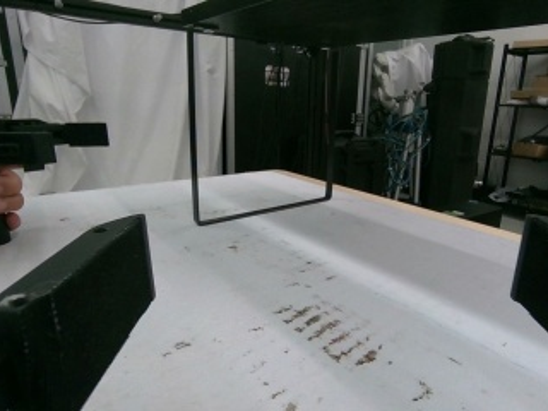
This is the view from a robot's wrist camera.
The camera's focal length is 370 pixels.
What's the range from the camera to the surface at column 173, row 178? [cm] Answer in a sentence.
From where the picture was taken, the surface at column 173, row 178 is about 193.6 cm away.
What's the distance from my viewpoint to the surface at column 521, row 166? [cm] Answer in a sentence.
Relative to the camera, the surface at column 521, row 166 sits at a depth of 287.7 cm.
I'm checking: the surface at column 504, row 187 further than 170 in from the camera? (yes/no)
No.
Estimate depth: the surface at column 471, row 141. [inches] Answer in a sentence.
The camera is separated from the surface at column 471, row 141 by 89.0 in.
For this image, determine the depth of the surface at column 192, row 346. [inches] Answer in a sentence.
Seen from the camera, the surface at column 192, row 346 lies at a depth of 8.4 in.
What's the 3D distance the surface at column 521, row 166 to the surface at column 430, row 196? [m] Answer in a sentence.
The actual distance between the surface at column 521, row 166 and the surface at column 430, row 196 is close to 1.126 m.
